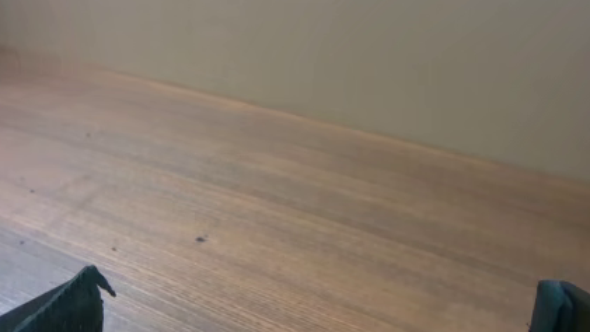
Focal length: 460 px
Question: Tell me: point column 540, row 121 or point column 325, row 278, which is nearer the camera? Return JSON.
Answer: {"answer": "point column 325, row 278"}

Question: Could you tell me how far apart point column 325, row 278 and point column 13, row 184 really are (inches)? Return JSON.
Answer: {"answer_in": 13.2}

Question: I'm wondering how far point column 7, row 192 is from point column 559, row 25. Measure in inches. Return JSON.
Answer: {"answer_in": 24.4}

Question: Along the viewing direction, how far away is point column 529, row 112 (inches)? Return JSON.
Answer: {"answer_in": 21.6}

